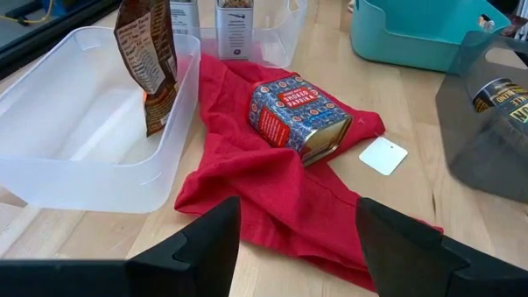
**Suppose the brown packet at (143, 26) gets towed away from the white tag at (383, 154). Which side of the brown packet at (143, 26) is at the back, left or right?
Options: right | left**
right

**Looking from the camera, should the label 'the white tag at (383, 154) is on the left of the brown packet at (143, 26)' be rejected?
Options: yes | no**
yes

